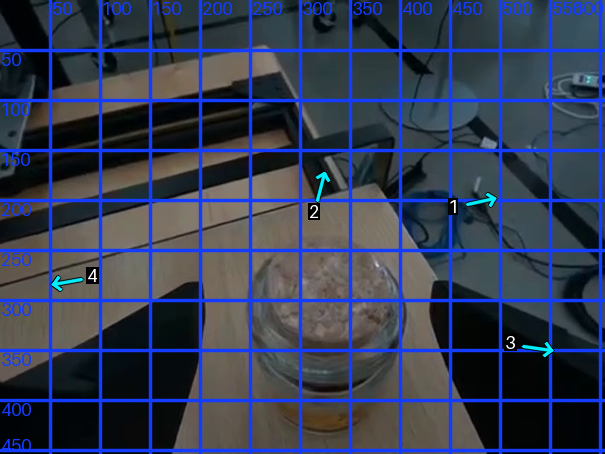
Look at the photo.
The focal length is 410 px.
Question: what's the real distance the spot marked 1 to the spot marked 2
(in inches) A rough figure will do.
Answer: approx. 47 in

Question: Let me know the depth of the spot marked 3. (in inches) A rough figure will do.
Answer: approx. 3 in

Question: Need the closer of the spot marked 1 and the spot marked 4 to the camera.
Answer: the spot marked 4

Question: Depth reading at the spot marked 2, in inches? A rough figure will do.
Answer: approx. 16 in

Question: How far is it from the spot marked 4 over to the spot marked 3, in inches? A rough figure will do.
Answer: approx. 7 in

